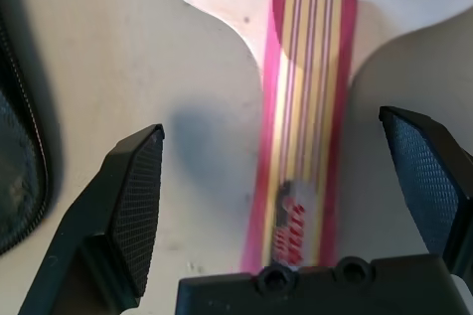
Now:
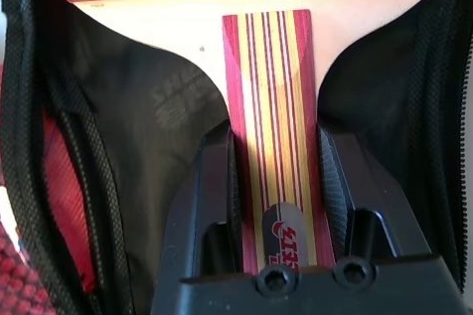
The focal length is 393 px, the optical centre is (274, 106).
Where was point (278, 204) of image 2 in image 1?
moved
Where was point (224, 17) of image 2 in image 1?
moved
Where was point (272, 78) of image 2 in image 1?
moved
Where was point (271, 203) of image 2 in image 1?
moved
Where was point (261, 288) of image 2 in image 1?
on the gripper
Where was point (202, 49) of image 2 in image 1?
moved
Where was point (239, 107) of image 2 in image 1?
moved
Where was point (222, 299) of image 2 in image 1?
on the gripper
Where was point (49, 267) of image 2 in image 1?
out of view
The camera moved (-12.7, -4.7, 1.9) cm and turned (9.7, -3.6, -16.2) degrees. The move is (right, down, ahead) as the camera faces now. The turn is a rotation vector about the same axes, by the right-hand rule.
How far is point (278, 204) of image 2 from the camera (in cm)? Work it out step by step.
In image 1: it moved, so can't triangulate
Estimated depth ≈ 11.3 cm
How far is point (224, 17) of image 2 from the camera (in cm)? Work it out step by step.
In image 1: it moved, so can't triangulate
Estimated depth ≈ 11.1 cm
